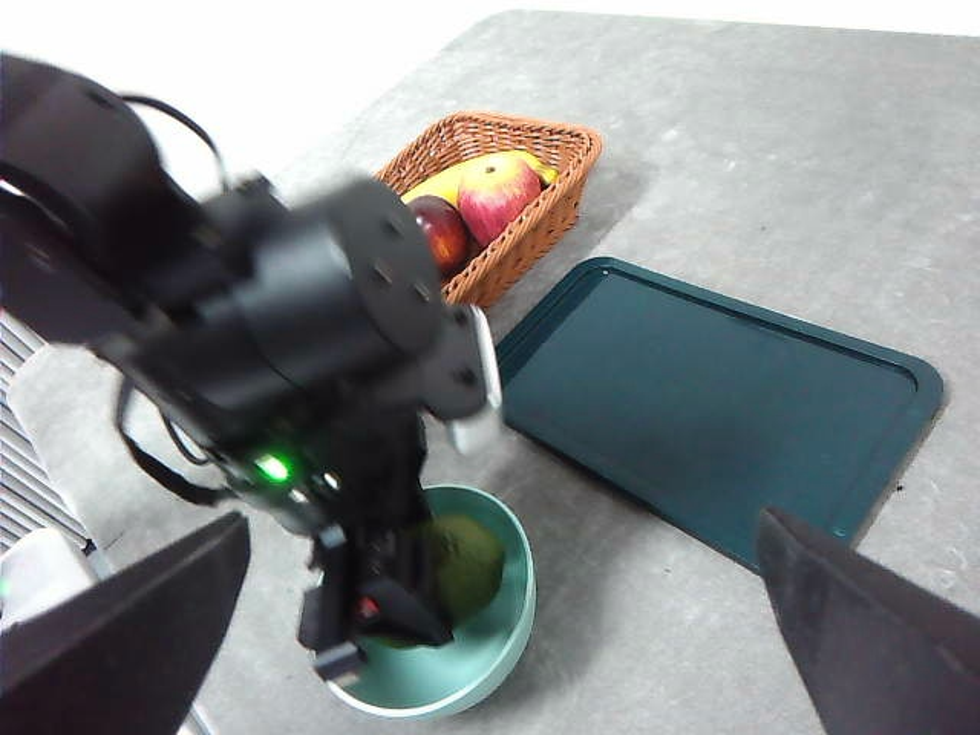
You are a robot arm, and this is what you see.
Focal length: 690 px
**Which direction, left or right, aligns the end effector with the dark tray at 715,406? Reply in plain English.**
The dark tray at 715,406? right.

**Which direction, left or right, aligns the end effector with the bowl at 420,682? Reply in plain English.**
The bowl at 420,682? left.

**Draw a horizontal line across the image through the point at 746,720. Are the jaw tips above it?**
Yes.

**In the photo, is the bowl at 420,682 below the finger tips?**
Yes.

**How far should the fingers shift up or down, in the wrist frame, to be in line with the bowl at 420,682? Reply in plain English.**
0.211 m down in the wrist view.

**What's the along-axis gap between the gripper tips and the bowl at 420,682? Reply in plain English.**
0.171 m more.

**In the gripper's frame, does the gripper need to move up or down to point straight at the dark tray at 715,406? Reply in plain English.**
Move down.

